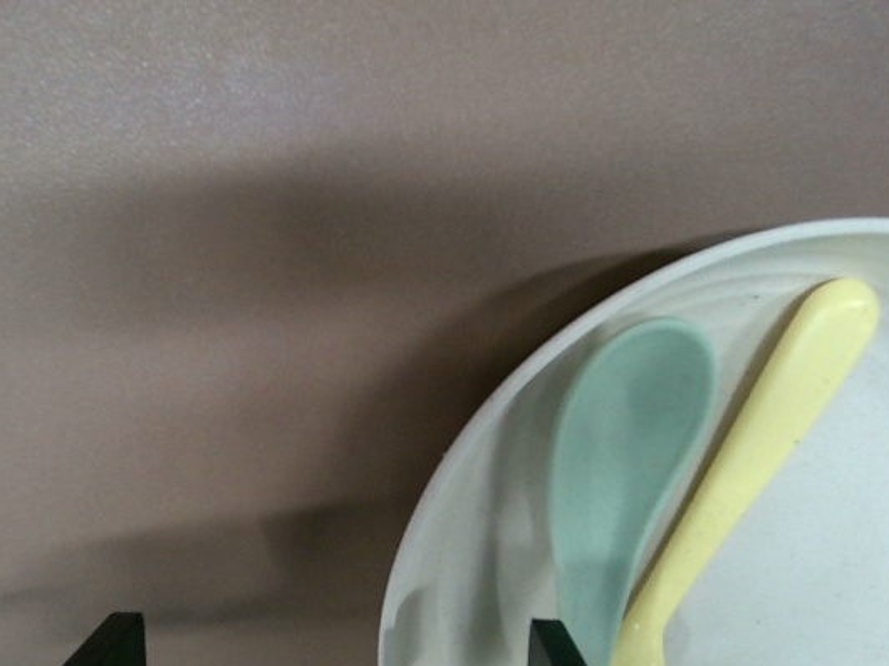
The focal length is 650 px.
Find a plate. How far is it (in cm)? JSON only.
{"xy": [789, 638], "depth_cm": 20.2}
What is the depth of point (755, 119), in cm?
14.9
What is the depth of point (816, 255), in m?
0.15
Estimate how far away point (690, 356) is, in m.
0.15
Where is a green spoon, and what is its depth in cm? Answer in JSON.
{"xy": [636, 406], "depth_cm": 15.3}
